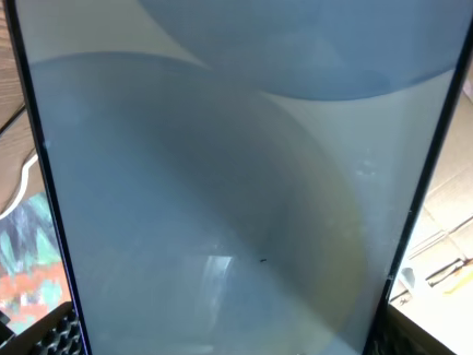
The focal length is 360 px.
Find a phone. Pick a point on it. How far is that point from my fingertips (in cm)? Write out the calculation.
Where the fingertips would meet: pixel (212, 322), depth ≈ 9.5 cm
Phone: pixel (226, 219), depth ≈ 7.7 cm
Forward = object depth − fingertip depth = 7.7 − 9.5 = -1.8 cm
Right of the fingertips ≈ 0.3 cm
Down from the fingertips ≈ -2.9 cm
Total distance = √(forward² + right² + down²) = √((-1.8)² + 0.3² + (-2.9)²) = 3.4 cm
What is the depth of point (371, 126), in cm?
6.8
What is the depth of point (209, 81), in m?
0.064
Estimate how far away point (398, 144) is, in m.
0.069
